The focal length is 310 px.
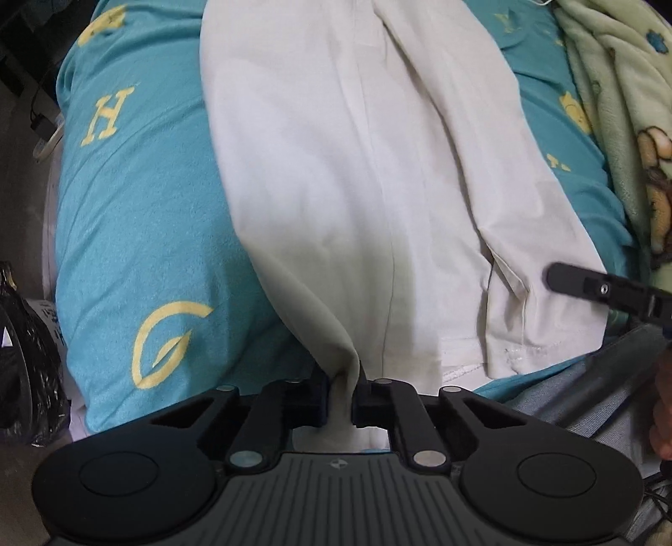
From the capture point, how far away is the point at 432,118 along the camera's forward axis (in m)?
0.21

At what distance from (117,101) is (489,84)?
13.79 inches

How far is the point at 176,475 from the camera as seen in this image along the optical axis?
0.05 m

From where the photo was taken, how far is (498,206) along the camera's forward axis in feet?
0.70

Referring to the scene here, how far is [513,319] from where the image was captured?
0.689 feet

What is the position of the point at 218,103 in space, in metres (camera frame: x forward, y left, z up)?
(0.154, 0.073, 0.115)

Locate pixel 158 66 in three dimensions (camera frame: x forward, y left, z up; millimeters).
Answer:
(182, 156, 195)

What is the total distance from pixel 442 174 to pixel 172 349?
0.23 meters

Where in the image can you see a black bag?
[25,361]

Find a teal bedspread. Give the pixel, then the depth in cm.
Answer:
(138, 217), 19.3 cm

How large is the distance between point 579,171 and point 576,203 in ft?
0.21

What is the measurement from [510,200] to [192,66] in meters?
0.28

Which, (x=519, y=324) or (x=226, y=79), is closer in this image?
(x=226, y=79)

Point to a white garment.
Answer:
(343,175)

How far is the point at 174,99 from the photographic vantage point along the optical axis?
196 mm

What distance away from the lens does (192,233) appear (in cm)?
19.8

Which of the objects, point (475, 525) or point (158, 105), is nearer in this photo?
point (475, 525)

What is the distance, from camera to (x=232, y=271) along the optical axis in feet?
0.65

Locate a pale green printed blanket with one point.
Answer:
[622,105]

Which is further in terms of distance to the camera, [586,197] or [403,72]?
[586,197]

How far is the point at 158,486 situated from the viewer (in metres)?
0.05
